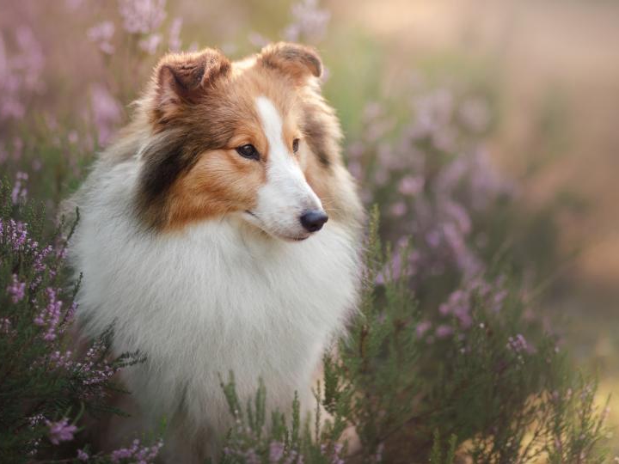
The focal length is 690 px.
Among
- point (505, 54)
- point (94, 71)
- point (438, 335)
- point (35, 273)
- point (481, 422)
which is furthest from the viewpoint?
point (505, 54)

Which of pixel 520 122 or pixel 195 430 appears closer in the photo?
pixel 195 430

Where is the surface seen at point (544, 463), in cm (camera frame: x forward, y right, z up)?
(341, 116, -114)

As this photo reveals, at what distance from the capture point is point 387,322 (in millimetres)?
2927

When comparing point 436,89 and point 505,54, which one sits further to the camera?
point 505,54

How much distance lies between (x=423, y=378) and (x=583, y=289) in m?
3.00

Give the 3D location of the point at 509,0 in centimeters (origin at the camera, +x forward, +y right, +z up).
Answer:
(909, 262, 304)

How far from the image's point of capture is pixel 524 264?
5287mm

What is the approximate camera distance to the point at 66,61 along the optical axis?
5.90 meters

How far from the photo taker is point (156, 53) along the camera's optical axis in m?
3.67

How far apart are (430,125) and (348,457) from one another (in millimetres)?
2957

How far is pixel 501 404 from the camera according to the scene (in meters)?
3.15

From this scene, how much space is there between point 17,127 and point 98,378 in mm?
2772

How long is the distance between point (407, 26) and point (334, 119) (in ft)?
16.5

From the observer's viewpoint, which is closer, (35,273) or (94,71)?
(35,273)

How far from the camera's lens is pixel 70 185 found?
343cm

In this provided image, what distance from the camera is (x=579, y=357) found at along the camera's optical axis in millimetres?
4843

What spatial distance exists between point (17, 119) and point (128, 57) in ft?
4.42

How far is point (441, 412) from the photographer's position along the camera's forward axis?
10.2 feet

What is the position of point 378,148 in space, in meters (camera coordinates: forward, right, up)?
(4.65, 0.47, 0.57)

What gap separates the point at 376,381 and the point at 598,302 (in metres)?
3.48

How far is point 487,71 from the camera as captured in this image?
697 cm

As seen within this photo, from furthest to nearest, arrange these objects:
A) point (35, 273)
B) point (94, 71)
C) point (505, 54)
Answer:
1. point (505, 54)
2. point (94, 71)
3. point (35, 273)
